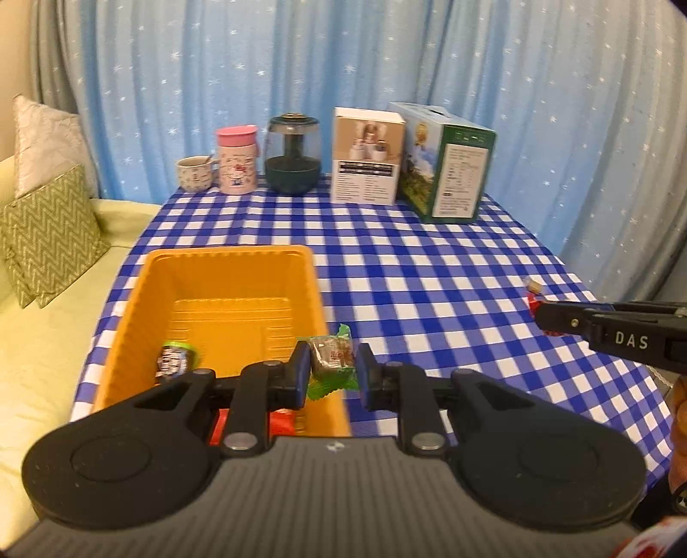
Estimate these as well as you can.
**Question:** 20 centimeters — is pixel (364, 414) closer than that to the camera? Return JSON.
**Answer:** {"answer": false}

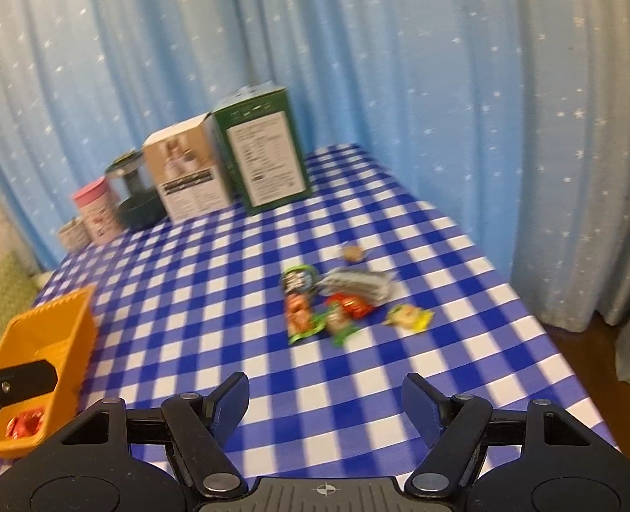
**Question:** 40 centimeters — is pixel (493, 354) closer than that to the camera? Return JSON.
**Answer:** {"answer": true}

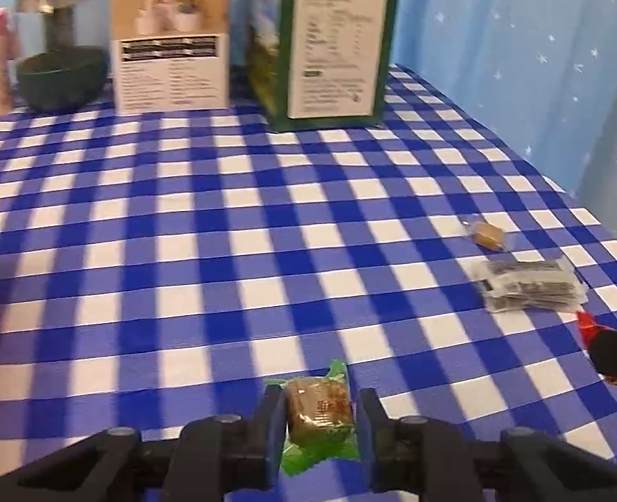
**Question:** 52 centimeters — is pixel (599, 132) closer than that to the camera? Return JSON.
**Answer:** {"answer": false}

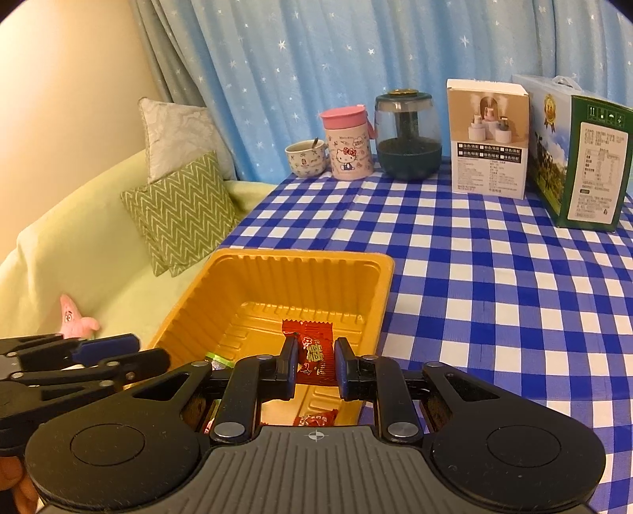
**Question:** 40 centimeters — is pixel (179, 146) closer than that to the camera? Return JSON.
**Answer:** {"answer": false}

